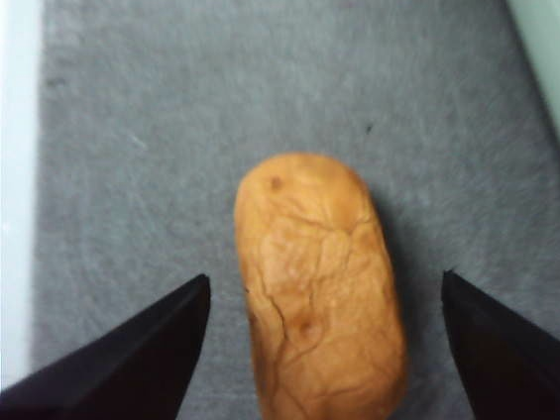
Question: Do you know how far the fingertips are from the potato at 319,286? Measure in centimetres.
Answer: 0.6 centimetres.

